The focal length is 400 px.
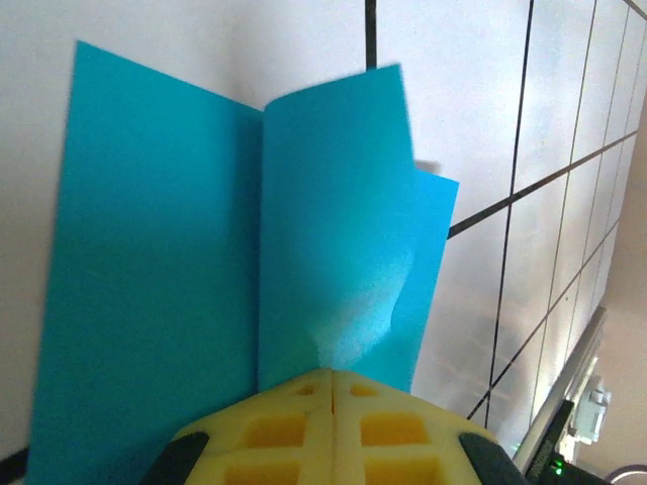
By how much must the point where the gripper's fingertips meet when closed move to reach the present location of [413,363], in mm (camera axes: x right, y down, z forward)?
(27, 3, 31)

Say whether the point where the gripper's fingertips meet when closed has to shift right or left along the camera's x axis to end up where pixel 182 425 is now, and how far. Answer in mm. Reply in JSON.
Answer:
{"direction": "left", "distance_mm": 26}

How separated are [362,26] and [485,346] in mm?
155

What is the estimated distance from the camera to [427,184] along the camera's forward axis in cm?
11.1

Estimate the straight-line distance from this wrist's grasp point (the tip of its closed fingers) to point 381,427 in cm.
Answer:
2.4

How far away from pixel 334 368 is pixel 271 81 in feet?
0.200

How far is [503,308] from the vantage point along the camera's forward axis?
7.76 inches

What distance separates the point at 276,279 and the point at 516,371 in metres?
0.219

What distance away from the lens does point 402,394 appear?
0.077 metres

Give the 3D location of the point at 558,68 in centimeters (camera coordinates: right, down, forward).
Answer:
(11.3, -8.4, 18.9)

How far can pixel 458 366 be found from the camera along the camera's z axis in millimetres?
165

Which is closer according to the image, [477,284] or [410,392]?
[410,392]

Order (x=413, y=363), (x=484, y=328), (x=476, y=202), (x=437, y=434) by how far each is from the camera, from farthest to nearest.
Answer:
(x=484, y=328)
(x=476, y=202)
(x=413, y=363)
(x=437, y=434)

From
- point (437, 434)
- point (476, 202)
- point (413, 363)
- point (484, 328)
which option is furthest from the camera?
point (484, 328)

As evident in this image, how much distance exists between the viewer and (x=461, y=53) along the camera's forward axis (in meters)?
0.117

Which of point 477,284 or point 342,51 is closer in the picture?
point 342,51

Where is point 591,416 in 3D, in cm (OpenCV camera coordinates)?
(32.7, 20.8, 47.9)

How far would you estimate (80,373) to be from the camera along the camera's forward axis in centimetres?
5.5

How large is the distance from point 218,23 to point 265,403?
6.5cm

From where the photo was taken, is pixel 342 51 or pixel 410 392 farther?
pixel 410 392

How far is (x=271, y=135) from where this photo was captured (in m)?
0.066

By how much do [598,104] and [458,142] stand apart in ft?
0.707

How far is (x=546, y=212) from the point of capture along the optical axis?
8.69 inches

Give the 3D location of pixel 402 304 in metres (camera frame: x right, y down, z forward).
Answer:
(0.023, 0.017, 0.114)

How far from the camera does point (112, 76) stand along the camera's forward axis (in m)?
0.051

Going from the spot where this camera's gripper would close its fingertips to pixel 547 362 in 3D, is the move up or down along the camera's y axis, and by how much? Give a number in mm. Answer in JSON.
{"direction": "down", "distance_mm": 58}

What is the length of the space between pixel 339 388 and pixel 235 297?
1.10 inches
